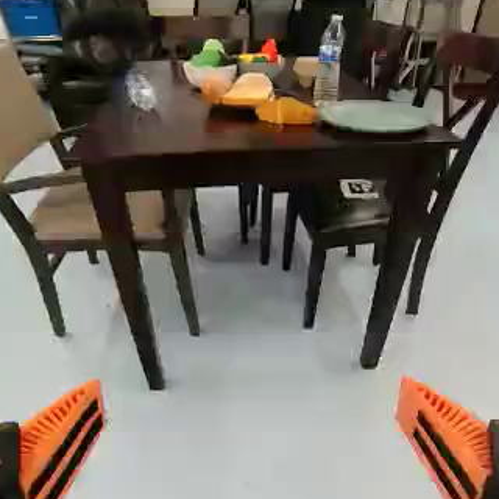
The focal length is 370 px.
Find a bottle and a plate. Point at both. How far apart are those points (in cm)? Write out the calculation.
Bottle: at (332, 44), depth ≈ 86.5 cm
Plate: at (373, 117), depth ≈ 81.0 cm
Gap in the image plane ≈ 21.6 cm
Depth gap = 86.5 - 81.0 = 5.5 cm
Straight-line distance = √(gap in the image plane² + depth gap²) = √(21.6² + 5.5²) = 22.3 cm
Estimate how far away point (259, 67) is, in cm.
109.4
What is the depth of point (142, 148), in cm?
68.6
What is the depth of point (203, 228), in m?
1.854
